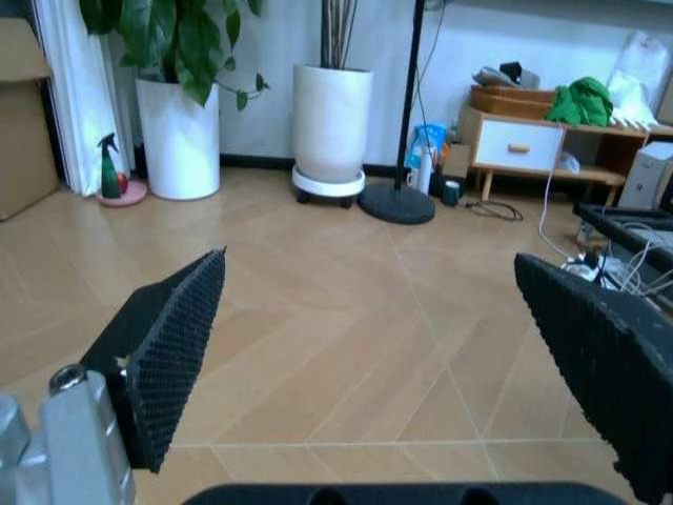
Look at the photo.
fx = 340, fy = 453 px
- The spot at column 81, row 155 — depth? Answer in meters.
= 1.52
- Which is closer to where the photo was taken from, the spot at column 287, row 103 or the spot at column 473, row 282?
= spot at column 473, row 282
- Estimate depth: the spot at column 144, row 64. Answer in meters.
= 1.29
- whats closer to the camera the spot at column 248, row 28 or the spot at column 62, row 68
= spot at column 62, row 68
- depth of the spot at column 29, row 270
Answer in meters.
= 1.12
